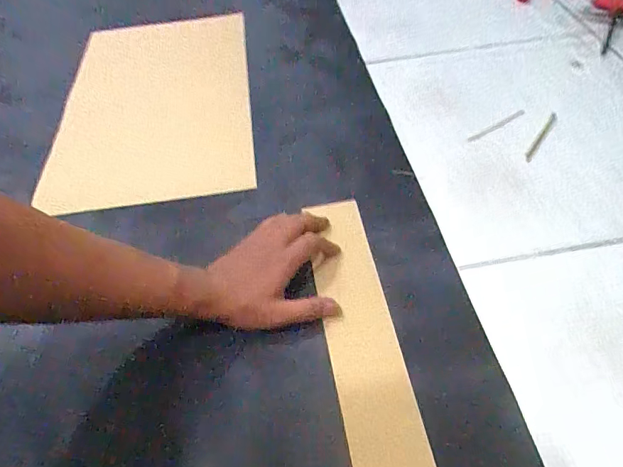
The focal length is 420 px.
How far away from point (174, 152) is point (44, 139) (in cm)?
12.5

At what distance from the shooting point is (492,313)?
0.426m

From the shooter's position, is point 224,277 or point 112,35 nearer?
point 112,35

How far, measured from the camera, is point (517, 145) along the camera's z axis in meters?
0.546

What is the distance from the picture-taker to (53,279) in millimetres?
315

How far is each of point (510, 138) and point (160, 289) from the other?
47.4 cm

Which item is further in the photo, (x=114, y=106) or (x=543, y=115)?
(x=543, y=115)

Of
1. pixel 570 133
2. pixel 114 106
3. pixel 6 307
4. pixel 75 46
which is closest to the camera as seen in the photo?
pixel 6 307

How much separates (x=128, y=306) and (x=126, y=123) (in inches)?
7.19

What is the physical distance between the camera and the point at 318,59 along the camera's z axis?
39.2 cm

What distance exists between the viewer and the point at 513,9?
787 mm

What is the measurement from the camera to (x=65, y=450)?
311mm

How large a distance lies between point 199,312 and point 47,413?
129 millimetres

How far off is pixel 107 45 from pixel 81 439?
0.302m

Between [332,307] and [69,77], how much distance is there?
316mm

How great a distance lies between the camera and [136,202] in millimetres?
512

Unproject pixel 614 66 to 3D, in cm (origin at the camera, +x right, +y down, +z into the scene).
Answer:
(46.6, -25.7, 64.0)

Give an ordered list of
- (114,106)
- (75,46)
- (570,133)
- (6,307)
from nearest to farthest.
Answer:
(6,307) < (75,46) < (114,106) < (570,133)

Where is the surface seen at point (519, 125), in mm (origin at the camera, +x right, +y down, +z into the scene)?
(283, -147, 567)

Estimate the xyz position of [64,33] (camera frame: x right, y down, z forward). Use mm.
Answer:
(-189, -153, 319)

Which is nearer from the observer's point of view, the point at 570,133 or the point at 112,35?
the point at 112,35

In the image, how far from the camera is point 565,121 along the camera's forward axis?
22.37 inches

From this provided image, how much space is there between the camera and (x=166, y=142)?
0.434 meters
